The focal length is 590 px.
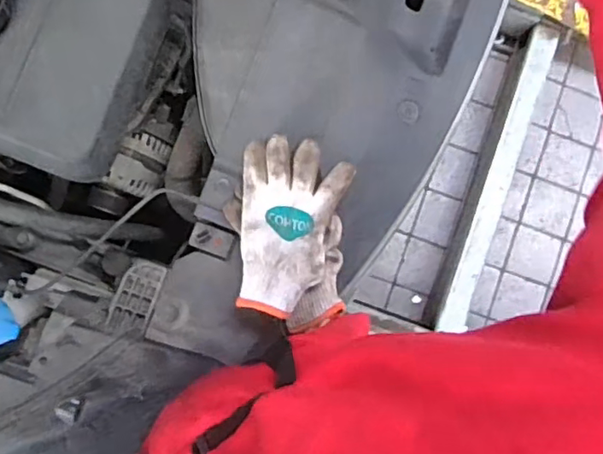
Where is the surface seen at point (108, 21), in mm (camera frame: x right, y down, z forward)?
(-212, -225, 642)

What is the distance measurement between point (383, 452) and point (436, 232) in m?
1.55

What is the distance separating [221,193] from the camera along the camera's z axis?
2.222 feet

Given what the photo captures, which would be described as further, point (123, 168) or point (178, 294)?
point (123, 168)

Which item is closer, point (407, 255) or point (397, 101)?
point (397, 101)

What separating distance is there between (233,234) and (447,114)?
0.976 feet

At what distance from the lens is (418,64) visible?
699 mm

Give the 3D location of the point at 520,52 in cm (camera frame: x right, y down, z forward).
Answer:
(65.0, -51.7, 174.5)

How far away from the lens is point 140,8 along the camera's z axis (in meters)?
0.66

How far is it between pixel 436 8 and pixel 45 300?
0.59 meters

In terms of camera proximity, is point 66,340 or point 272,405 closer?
point 272,405

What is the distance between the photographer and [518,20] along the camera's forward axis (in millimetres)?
1692

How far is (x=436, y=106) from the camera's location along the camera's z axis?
710 millimetres

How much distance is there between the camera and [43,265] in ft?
2.98

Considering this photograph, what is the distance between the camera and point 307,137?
2.215 ft

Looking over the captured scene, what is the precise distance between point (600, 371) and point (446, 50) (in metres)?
0.52

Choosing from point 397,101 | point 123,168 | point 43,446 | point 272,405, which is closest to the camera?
point 272,405

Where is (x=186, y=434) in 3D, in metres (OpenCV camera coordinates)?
(-0.102, 0.185, 0.523)

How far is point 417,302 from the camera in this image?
1774mm

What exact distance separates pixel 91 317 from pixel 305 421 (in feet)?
1.18

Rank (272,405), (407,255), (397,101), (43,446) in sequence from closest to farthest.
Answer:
(272,405), (43,446), (397,101), (407,255)

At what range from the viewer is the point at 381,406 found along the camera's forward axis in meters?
0.35

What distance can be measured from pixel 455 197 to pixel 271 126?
125.4 centimetres
